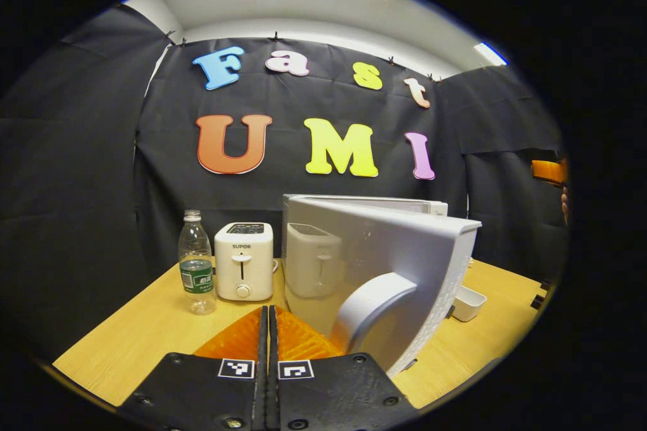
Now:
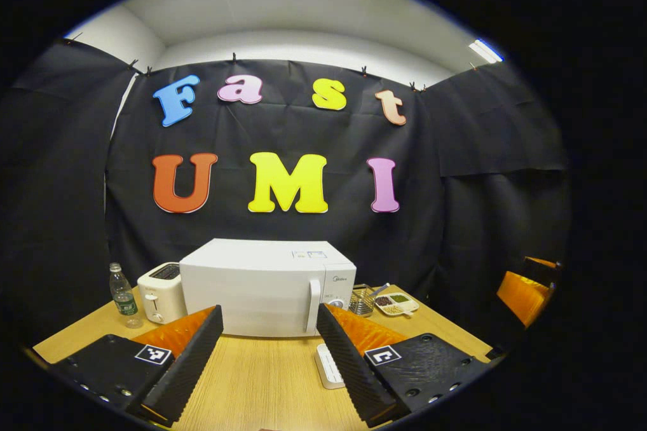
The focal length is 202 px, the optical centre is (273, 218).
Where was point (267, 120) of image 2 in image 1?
[316, 91]
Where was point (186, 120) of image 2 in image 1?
[233, 85]
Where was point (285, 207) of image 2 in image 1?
[341, 170]
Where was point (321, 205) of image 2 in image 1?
[373, 169]
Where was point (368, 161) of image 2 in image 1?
[406, 135]
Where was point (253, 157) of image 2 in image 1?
[307, 122]
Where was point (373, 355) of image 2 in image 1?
on the gripper
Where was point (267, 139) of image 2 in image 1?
[319, 107]
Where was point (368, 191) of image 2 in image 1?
[409, 160]
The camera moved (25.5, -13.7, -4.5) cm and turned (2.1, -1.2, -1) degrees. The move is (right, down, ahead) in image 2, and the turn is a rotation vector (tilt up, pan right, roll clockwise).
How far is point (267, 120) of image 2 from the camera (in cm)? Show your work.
In image 1: (316, 91)
Lens distortion: too large to triangulate
Depth by eye ≈ 81.4 cm
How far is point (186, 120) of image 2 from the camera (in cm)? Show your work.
In image 1: (233, 85)
Lens distortion: too large to triangulate
Depth by eye ≈ 78.6 cm
